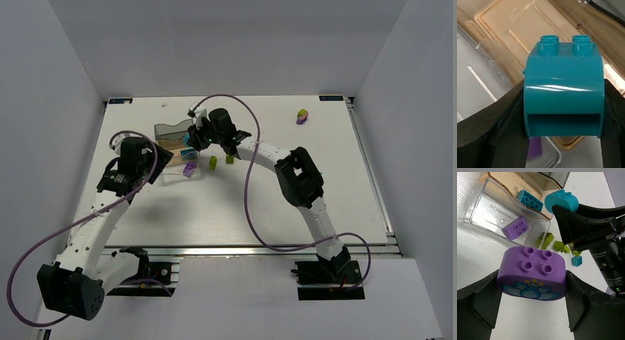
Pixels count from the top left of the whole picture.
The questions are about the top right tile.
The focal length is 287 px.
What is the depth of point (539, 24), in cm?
26.3
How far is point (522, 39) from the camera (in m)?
0.261
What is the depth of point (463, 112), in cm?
24.8
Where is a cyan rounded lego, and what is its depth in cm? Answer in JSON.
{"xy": [564, 86], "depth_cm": 11.9}
